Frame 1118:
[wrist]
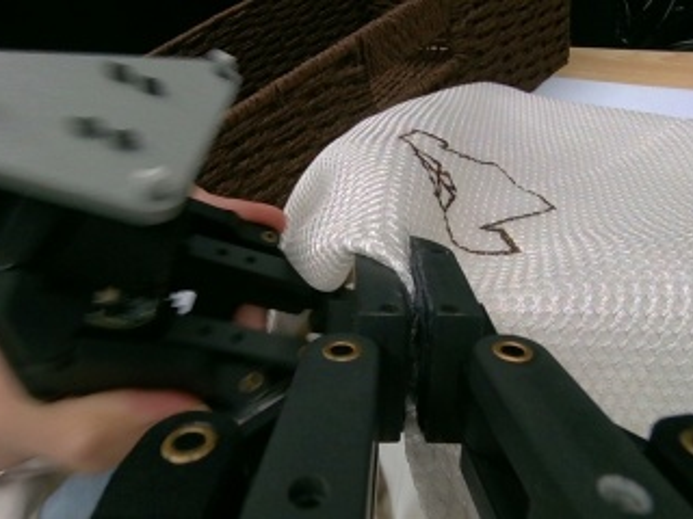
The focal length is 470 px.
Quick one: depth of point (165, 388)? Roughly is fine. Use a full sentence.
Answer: Looking through the camera, point (165, 388) is about 132mm away.
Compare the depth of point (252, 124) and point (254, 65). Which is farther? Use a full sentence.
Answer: Depth comparison of point (252, 124) and point (254, 65): the farther is point (254, 65).
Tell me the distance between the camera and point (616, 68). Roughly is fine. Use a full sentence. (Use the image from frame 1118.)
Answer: Point (616, 68) sits 386mm from the camera.
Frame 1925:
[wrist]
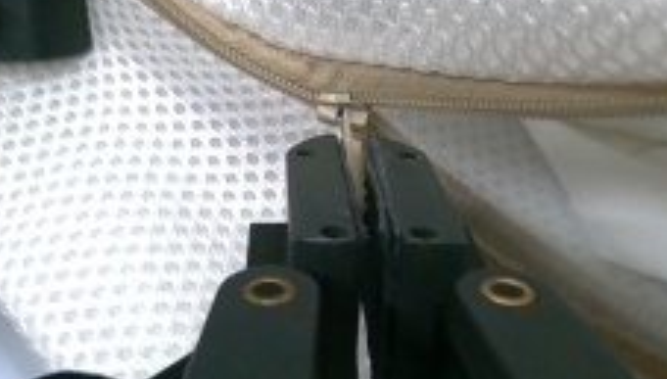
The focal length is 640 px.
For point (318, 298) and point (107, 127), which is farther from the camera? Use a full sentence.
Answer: Between point (318, 298) and point (107, 127), the greater distance from the camera belongs to point (107, 127).
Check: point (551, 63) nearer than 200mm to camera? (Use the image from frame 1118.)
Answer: No
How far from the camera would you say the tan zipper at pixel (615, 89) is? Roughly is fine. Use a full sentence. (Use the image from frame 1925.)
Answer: The distance from the camera to the tan zipper at pixel (615, 89) is 88mm.
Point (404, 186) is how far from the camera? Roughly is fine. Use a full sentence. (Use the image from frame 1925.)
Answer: Point (404, 186) has a depth from the camera of 90mm.
